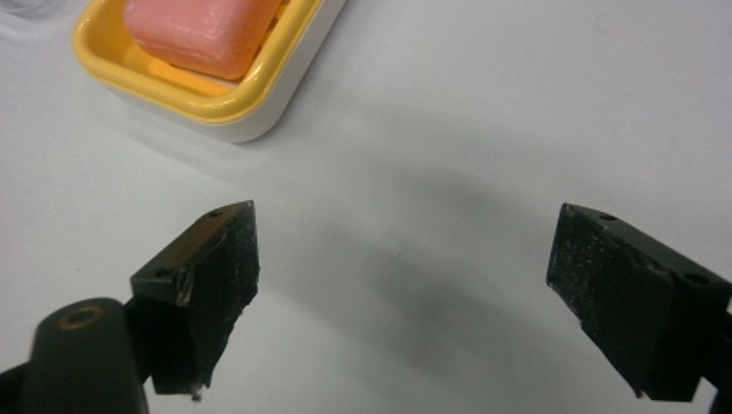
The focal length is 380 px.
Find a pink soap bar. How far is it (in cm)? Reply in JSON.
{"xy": [202, 35], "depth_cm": 15.2}
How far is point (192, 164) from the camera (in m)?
0.181
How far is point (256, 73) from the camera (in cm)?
14.9
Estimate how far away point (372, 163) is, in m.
0.175
